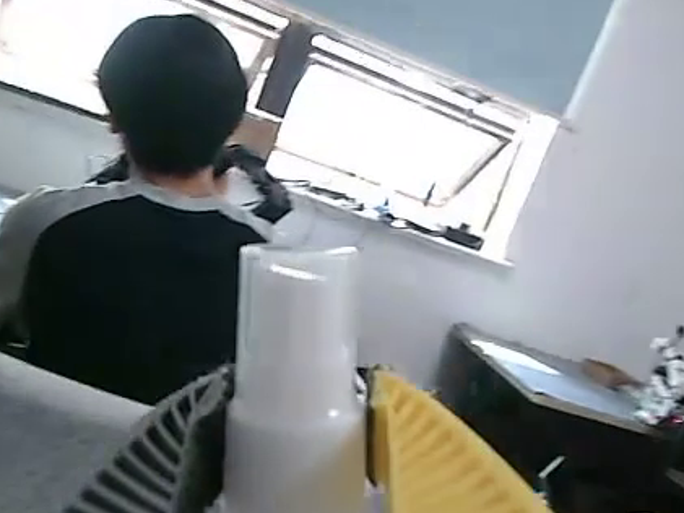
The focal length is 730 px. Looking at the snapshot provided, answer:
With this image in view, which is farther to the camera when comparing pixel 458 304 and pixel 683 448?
pixel 458 304

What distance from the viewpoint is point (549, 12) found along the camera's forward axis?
2.37m

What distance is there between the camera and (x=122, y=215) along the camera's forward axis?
0.95m

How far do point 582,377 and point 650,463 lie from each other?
314 millimetres

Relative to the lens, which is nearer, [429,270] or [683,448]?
[683,448]

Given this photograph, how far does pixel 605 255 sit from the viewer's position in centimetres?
256.7

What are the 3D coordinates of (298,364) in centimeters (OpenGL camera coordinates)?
(-0.6, -1.6, -10.8)

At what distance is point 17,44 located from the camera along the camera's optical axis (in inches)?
85.02

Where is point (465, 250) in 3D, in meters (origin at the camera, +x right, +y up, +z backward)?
(0.414, 0.020, -2.477)

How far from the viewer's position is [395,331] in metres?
2.49

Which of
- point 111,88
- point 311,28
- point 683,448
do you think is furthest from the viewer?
point 311,28

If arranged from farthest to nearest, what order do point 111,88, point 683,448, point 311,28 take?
1. point 311,28
2. point 683,448
3. point 111,88

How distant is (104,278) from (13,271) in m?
0.15

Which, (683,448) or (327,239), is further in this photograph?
(327,239)

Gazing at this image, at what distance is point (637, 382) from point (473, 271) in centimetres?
65.4

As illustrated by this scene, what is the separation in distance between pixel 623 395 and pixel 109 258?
1857 mm

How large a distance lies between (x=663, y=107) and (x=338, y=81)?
110.0 cm

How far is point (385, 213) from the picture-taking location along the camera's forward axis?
8.130 feet

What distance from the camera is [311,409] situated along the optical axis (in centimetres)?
10.9

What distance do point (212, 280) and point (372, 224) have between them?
1.48 meters

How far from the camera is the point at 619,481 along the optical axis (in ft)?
7.03

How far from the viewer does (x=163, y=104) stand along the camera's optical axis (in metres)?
0.93

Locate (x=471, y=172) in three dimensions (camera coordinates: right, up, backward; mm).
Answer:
(461, 298, -2615)
